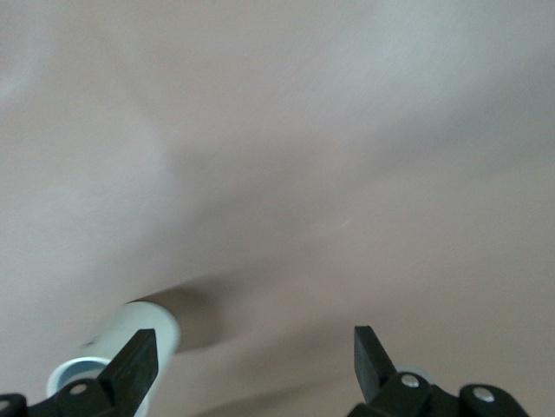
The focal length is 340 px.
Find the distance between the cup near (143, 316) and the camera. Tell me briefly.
Somewhere near 33.8 centimetres.

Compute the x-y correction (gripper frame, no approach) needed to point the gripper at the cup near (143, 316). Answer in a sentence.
The gripper should go 12.6 centimetres left and 6.8 centimetres down.

